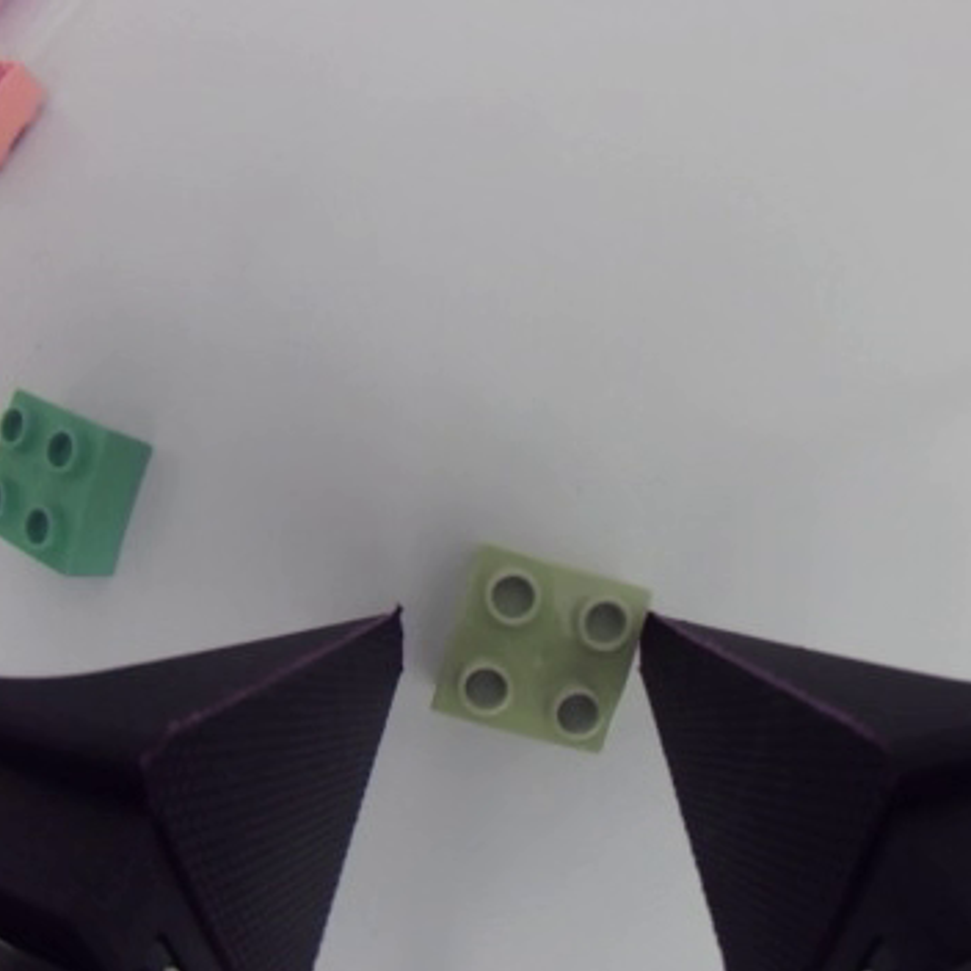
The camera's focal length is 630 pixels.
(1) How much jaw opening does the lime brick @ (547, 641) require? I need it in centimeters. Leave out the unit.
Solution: 3.0
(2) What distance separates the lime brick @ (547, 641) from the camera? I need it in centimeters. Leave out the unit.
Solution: 10.2
